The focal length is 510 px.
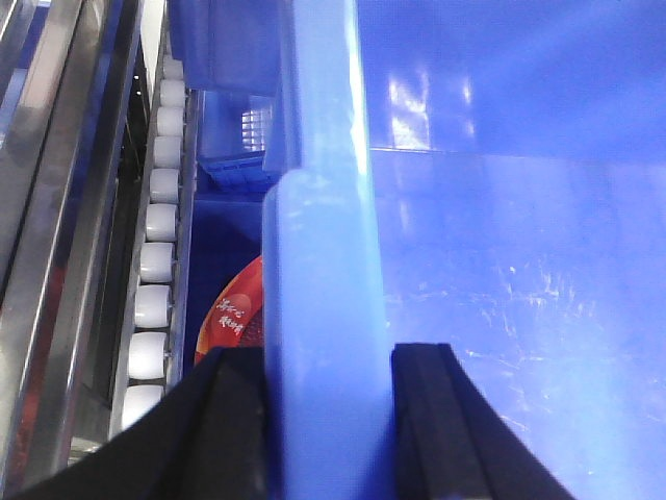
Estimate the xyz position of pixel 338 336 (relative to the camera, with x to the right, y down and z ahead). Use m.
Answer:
(0.003, 0.019, 0.087)

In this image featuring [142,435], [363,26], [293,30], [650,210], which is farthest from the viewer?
[650,210]

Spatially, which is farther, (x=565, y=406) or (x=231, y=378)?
(x=565, y=406)

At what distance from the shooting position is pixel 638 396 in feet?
0.947

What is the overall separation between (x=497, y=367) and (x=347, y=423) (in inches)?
8.66

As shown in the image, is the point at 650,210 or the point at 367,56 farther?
the point at 650,210

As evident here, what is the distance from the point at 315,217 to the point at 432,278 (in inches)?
8.36

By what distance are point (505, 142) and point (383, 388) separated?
0.871 feet

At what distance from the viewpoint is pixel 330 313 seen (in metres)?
0.088

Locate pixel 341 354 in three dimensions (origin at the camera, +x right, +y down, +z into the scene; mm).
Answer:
(4, 22, 87)

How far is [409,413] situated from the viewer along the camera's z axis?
81 mm

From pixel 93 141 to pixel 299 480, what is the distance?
1.367 ft

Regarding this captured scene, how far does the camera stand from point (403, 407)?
0.083 meters

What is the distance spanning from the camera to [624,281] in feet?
1.028

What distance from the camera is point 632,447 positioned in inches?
10.90

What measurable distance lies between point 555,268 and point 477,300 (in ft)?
0.185

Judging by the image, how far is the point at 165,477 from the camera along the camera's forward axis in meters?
0.066

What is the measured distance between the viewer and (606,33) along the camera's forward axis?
0.247m

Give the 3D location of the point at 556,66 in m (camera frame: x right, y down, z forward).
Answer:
(0.120, -0.082, 0.262)

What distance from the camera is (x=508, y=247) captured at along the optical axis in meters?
0.306

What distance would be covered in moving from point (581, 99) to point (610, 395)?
165 mm

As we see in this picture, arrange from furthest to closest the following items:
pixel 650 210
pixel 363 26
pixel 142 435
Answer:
pixel 650 210
pixel 363 26
pixel 142 435

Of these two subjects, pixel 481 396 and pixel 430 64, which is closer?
pixel 481 396
